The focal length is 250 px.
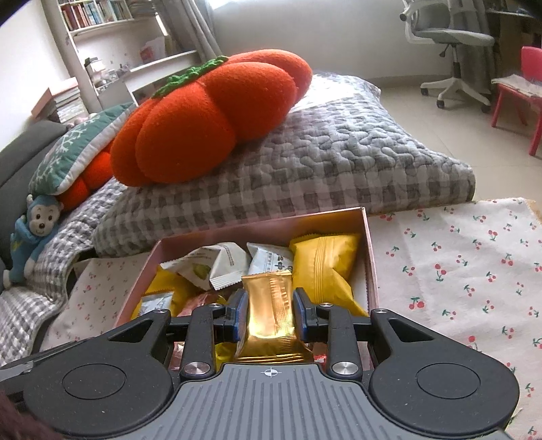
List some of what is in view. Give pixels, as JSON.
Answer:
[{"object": "gold packet", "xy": [271, 304]}, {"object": "toy monkey", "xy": [34, 230]}]

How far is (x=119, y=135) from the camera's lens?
1.082 feet

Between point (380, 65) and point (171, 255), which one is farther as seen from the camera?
point (380, 65)

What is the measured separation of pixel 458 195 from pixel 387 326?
26.7 centimetres

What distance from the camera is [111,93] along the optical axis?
1.028 m

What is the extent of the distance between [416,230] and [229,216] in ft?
0.744

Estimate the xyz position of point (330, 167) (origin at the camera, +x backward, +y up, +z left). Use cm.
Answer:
(-28.1, 7.6, -6.8)

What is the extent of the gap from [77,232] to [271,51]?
0.532 m

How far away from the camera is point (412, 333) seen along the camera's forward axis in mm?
72

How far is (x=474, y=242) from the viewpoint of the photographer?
0.653 feet

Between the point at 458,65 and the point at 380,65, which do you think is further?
the point at 380,65

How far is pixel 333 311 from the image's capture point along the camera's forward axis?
89 millimetres

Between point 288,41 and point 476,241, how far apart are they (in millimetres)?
1991

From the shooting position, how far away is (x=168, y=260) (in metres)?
0.313

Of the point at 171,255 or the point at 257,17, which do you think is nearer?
the point at 171,255

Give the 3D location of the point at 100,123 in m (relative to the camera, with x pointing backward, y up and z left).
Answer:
(-0.555, 0.319, 0.498)

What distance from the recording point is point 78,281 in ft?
1.226

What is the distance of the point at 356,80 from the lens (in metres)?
0.514
